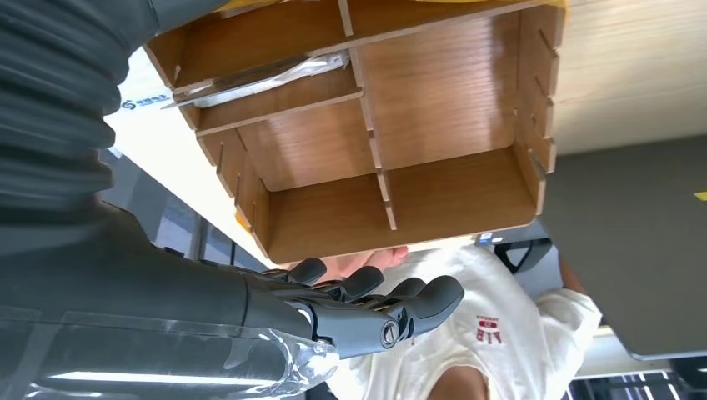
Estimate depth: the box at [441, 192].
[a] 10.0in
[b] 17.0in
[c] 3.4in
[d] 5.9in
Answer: [a] 10.0in
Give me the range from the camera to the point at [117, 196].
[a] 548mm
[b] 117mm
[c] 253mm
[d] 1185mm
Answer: [d] 1185mm
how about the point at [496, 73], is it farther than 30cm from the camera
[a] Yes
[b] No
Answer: [b] No
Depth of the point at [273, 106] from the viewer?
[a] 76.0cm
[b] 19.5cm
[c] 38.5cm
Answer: [b] 19.5cm
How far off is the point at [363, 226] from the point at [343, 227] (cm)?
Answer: 1.4cm
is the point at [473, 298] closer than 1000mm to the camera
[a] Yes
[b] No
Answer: [a] Yes
